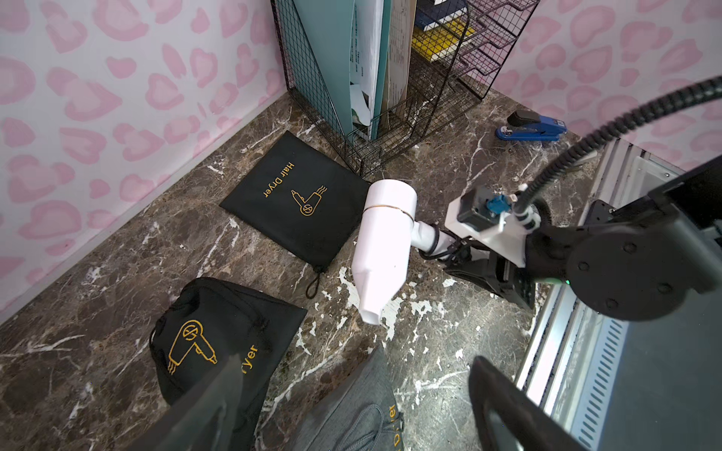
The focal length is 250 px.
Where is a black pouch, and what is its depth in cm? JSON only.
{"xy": [299, 196], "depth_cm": 51.8}
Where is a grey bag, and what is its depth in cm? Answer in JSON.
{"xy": [354, 420], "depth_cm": 30.5}
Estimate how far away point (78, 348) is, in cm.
39.6
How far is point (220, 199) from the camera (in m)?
0.51
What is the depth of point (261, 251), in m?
0.47
